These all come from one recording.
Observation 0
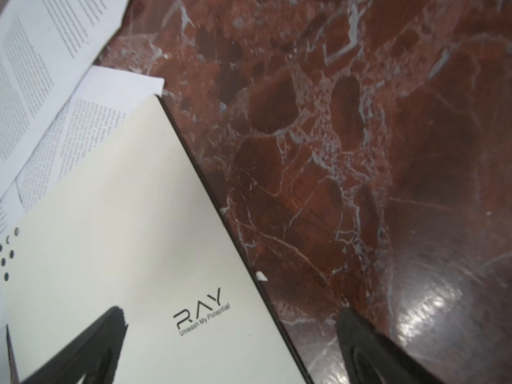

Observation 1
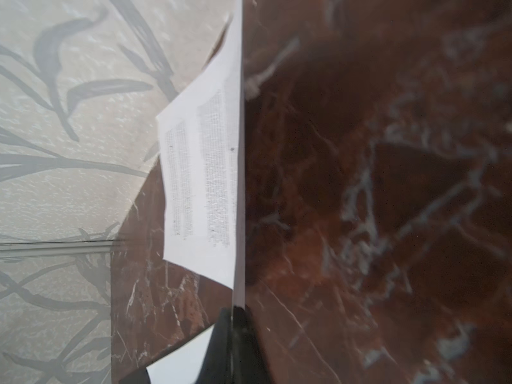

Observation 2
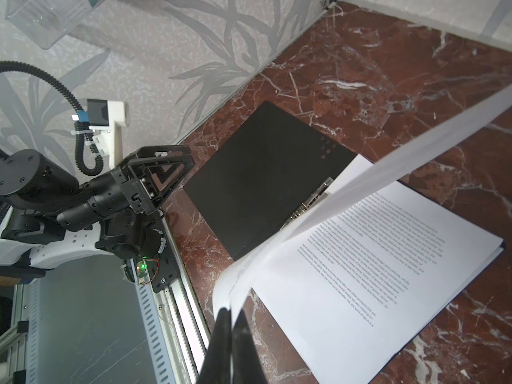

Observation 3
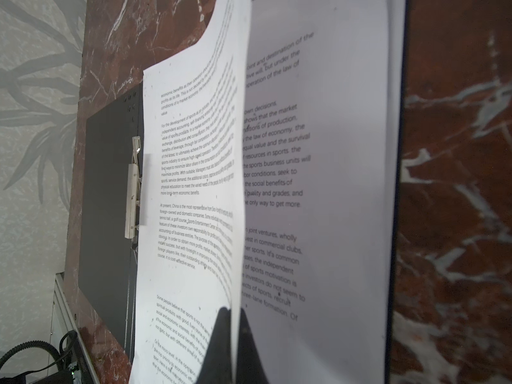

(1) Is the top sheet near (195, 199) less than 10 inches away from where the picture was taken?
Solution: Yep
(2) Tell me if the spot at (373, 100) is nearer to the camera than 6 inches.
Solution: Yep
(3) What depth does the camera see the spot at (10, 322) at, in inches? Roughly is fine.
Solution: 18 inches
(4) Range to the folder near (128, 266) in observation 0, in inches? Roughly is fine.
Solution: 6 inches
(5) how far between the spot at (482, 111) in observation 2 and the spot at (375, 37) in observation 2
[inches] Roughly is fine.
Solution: 10 inches
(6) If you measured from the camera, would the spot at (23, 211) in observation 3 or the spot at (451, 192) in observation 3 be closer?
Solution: The spot at (451, 192) in observation 3
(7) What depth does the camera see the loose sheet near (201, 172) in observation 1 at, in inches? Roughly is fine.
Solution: 10 inches
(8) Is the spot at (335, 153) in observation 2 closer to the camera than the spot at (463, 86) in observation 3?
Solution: Nope
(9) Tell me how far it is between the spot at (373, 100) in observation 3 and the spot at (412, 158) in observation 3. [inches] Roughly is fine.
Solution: 1 inch
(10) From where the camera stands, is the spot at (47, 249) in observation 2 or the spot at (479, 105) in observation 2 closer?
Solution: The spot at (47, 249) in observation 2
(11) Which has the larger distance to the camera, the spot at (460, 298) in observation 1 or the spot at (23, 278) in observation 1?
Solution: The spot at (23, 278) in observation 1
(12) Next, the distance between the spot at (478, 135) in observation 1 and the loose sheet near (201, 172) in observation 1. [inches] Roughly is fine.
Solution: 9 inches
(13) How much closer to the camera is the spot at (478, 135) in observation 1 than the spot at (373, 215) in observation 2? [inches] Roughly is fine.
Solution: 11 inches
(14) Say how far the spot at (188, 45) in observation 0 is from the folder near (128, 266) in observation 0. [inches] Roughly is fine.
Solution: 7 inches
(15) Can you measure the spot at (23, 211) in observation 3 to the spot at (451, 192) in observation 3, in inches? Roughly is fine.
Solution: 29 inches
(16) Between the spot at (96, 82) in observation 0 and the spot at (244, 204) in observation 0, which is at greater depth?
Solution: The spot at (96, 82) in observation 0
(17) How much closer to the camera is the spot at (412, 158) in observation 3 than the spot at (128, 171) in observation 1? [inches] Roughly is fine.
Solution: 14 inches
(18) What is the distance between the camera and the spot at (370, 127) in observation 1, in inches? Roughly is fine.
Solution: 5 inches
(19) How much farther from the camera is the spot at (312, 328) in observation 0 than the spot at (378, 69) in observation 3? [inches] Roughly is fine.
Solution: 1 inch
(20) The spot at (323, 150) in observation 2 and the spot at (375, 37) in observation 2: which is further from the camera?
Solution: The spot at (375, 37) in observation 2
